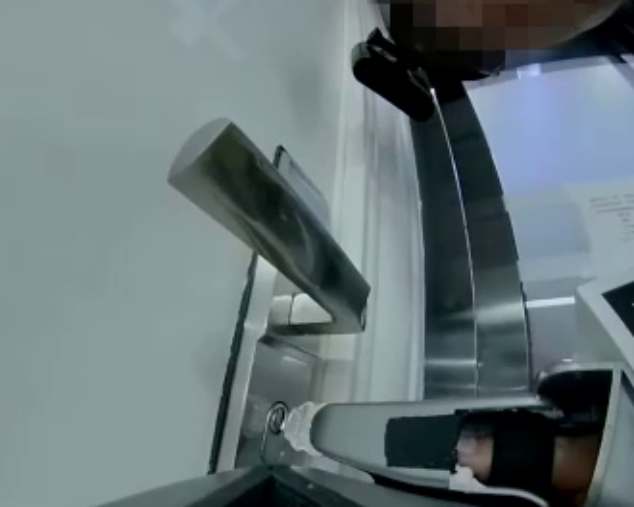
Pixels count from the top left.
(1) 20 centimeters: is the surface at (158, 294) farther than that from the camera?
Solution: no
(2) Given the surface at (118, 221) and the surface at (204, 171), return the one closer to the camera.
Solution: surface at (204, 171)
(3) how far is it the surface at (158, 294) to the surface at (133, 95)
I need it in cm. Just the number.
Solution: 10.6
(4) Could you estimate how far the surface at (133, 95) is from the camera in cm? Just the number.
Solution: 12.9
(5) Estimate the camera's range to the surface at (227, 390). I need it in cm. Just the number.
Solution: 13.4
(6) How far away from the viewer does the surface at (91, 417) sit in cm? Just the number.
Solution: 7.6
(7) Work out how far the surface at (404, 467) is from the camera's viewpoint. I need it in cm. Just the number.
Solution: 8.7
